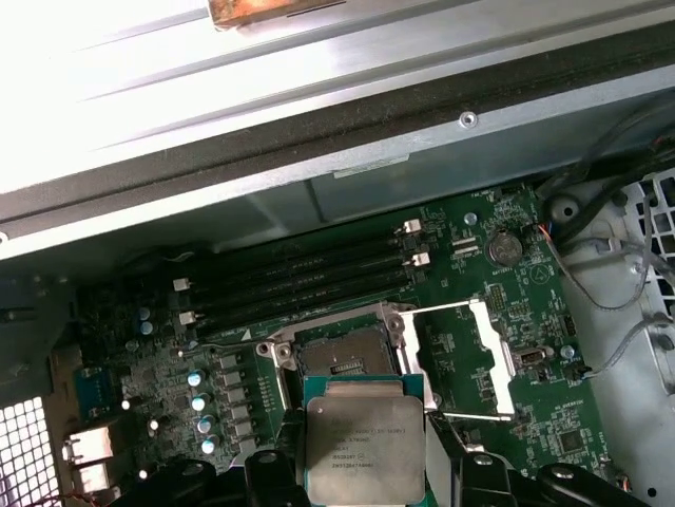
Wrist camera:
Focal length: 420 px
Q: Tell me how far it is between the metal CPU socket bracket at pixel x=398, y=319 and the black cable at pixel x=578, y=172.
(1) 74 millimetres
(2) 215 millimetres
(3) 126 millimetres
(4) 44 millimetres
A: 3
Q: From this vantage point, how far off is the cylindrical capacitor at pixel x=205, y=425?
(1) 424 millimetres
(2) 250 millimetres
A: 2
